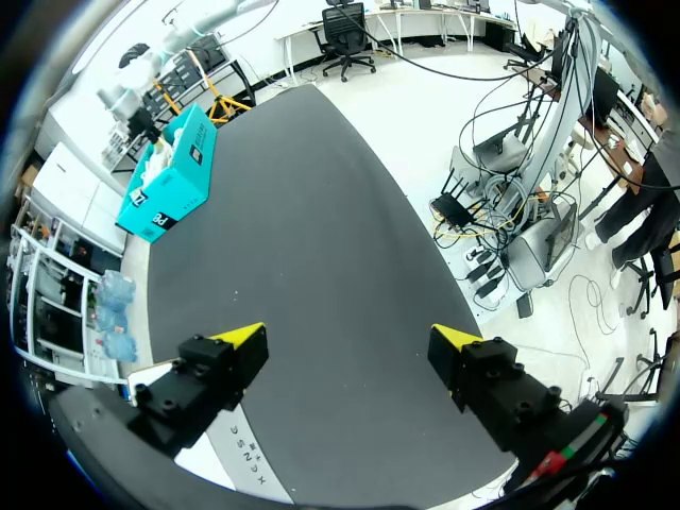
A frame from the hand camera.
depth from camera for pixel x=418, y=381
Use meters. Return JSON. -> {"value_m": 0.263}
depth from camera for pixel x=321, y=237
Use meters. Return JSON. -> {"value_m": 0.381}
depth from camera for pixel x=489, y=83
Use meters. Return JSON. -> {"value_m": 1.600}
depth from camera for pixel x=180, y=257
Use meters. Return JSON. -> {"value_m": 0.455}
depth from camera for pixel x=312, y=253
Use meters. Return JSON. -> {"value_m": 0.373}
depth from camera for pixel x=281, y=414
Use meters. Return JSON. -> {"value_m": 0.278}
